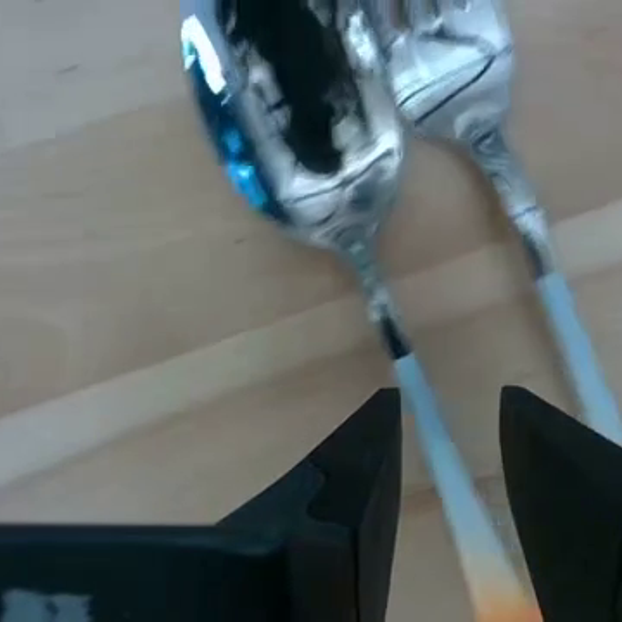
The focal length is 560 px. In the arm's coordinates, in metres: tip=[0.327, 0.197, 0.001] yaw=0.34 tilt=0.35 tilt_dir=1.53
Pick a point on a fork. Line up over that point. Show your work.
Fork: pixel (443, 63)
Going straight down, the gripper lands at: (440, 411)
Gap right in the picture ≈ -0.001 m
Gap up in the picture ≈ 0.065 m
Picture right, in the arm's axes = (cos(yaw), sin(yaw)) = (cos(0.34), sin(0.34)) = (0.943, 0.333)
Picture up, in the arm's axes = (-sin(yaw), cos(yaw)) = (-0.333, 0.943)
Move = gap right · picture right + gap up · picture up = -0.001 · (0.943, 0.333) + 0.065 · (-0.333, 0.943) = (-0.023, 0.061) m
Goal = tip + move = (0.327, 0.197) + (-0.023, 0.061) = (0.304, 0.258) m
Length of the move = √((-0.023)² + 0.061²) = 0.065 m
Already lined up (within 0.02 m)? 0.065 ≥ 0.02, so no
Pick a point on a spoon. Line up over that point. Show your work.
Spoon: pixel (294, 104)
Going straight down, the gripper lands at: (440, 411)
Gap right in the picture ≈ -0.028 m
Gap up in the picture ≈ 0.056 m
Picture right, in the arm's axes = (cos(yaw), sin(yaw)) = (cos(0.34), sin(0.34)) = (0.943, 0.333)
Picture up, in the arm's axes = (-sin(yaw), cos(yaw)) = (-0.333, 0.943)
Move = gap right · picture right + gap up · picture up = -0.028 · (0.943, 0.333) + 0.056 · (-0.333, 0.943) = (-0.045, 0.043) m
Goal = tip + move = (0.327, 0.197) + (-0.045, 0.043) = (0.282, 0.240) m
Length of the move = √((-0.045)² + 0.043²) = 0.062 m
Already lined up (within 0.02 m)? 0.062 ≥ 0.02, so no
